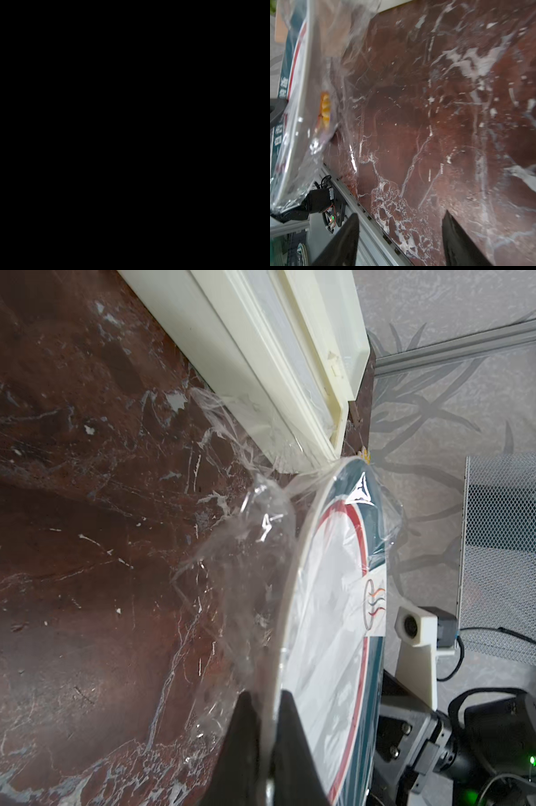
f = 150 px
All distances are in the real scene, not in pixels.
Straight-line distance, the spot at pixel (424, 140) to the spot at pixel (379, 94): 15.7 cm.
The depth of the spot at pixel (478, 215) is 15.3 cm.
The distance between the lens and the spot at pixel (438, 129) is 19.8 cm.
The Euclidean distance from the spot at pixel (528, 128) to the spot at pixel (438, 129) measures 9.1 cm.
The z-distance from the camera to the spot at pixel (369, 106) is 34.9 cm.
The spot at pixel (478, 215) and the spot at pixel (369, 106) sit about 28.5 cm from each other.
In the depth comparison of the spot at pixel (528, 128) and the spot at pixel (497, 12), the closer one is the spot at pixel (528, 128).
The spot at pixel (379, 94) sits 31.9 cm from the camera.
